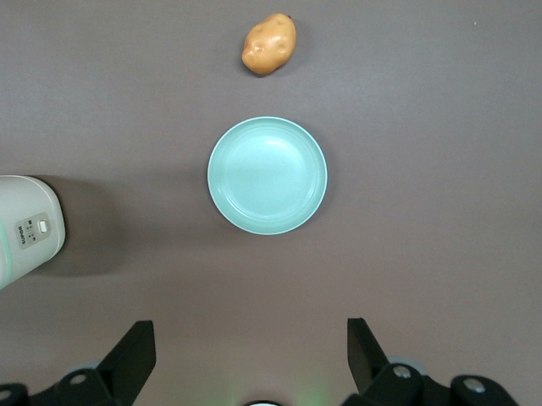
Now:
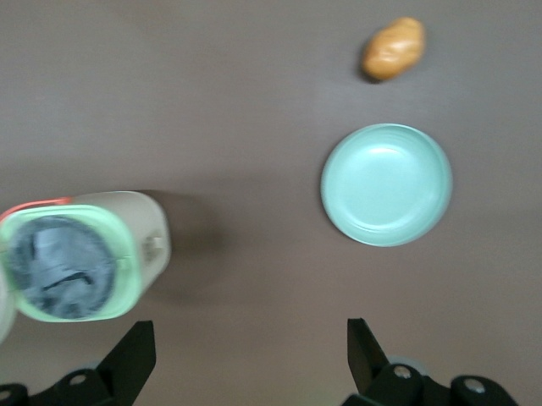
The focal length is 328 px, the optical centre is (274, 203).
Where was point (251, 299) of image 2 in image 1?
[147, 284]
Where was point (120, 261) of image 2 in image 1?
out of view
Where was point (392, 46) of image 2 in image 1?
[262, 40]
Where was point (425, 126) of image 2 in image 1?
[307, 120]
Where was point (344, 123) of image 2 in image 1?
[229, 114]
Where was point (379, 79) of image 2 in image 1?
[259, 73]
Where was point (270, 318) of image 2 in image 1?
[167, 302]
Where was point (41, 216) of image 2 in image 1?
out of view
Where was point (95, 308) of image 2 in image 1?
out of view
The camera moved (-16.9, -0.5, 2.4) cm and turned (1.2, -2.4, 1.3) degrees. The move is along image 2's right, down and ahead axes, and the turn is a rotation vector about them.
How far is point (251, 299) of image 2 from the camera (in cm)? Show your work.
Match in image 1: (147, 284)
Lens distortion: small
Without the rotation = (147, 284) rotated by (-1.2, 2.4, -1.3) degrees = (164, 293)
Disparity in x = 164 - 251 = -87 px
Pixels from centre = 164 - 274 = -110 px
Depth = (focal length * move right - pixels from centre * move ahead) / disparity = (328 * (-16.9) - (-110) * 2.4) / (-87) = (-5543.2 - (-264)) / (-87) = -5279.2 / (-87) = 60.7 cm
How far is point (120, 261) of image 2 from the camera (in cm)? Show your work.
Match in image 1: out of view, so can't triangulate
Depth ~ 41.6 cm
